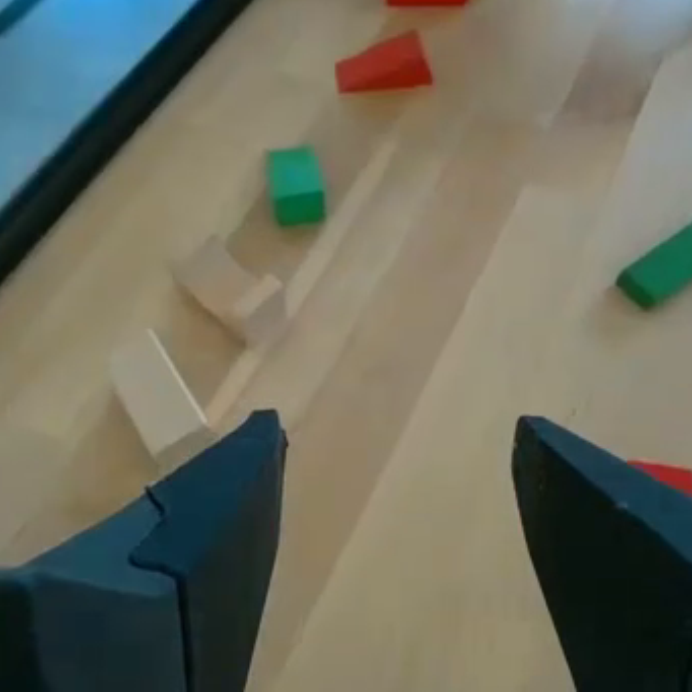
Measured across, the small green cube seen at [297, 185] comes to 3 cm.
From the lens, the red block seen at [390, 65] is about 45 cm away.
